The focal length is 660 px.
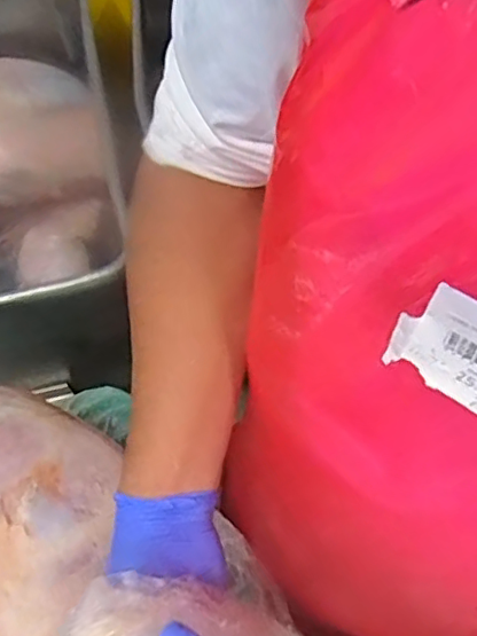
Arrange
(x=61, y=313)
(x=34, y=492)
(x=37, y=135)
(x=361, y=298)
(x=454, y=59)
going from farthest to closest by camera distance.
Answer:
(x=37, y=135), (x=61, y=313), (x=34, y=492), (x=361, y=298), (x=454, y=59)

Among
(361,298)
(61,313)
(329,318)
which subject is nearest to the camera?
(361,298)

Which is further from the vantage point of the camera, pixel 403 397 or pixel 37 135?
pixel 37 135

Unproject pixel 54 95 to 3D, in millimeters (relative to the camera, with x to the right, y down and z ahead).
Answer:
(-310, -374, 1104)

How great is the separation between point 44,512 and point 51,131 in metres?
0.80

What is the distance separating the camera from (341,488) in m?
0.38

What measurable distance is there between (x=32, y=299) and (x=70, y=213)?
0.29 metres

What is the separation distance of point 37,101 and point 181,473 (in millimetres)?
863

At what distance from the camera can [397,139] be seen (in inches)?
9.18

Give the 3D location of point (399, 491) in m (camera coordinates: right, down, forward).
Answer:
(0.076, 0.082, 0.322)

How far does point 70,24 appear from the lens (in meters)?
1.19

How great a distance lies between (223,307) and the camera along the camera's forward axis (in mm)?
427

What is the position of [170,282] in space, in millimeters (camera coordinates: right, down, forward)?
(-44, -22, 422)

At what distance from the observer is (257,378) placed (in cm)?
41.5

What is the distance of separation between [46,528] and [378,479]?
0.28 m

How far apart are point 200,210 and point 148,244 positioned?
40 millimetres

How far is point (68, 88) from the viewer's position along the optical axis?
1113 mm

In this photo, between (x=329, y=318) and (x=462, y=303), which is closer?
(x=462, y=303)

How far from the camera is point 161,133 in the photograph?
1.356 feet

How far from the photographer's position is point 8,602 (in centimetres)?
46.3

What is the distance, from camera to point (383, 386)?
0.29m

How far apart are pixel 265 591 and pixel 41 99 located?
33.57 inches

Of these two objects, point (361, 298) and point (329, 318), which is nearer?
point (361, 298)
